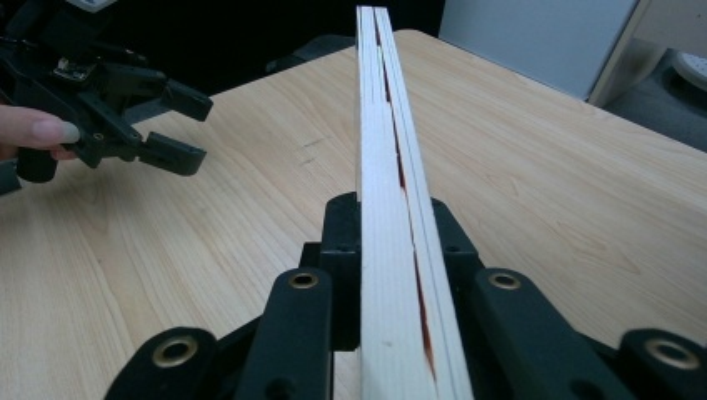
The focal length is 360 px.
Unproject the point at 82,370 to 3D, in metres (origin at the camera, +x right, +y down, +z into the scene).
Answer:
(-0.157, 0.099, 0.209)

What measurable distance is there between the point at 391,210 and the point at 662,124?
1789mm

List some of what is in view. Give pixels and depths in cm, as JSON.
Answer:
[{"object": "book", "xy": [386, 167], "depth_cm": 9.7}]

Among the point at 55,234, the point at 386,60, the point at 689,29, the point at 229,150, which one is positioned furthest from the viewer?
the point at 689,29

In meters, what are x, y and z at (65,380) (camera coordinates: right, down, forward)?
(-0.164, 0.104, 0.206)

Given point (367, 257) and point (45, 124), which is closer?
point (367, 257)

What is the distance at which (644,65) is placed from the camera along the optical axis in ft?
4.876

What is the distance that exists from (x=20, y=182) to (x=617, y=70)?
1.668 metres

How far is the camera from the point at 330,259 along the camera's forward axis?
0.256ft

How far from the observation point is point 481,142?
356 millimetres

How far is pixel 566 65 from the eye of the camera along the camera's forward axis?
53.60 inches

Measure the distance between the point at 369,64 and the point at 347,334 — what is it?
0.129 meters

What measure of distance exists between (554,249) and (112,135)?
0.318 metres

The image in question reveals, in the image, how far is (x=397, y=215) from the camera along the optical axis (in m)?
0.084

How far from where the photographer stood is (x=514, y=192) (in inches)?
12.12

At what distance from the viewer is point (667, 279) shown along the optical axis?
0.817 ft

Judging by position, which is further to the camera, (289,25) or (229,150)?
(289,25)

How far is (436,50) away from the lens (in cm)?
49.7
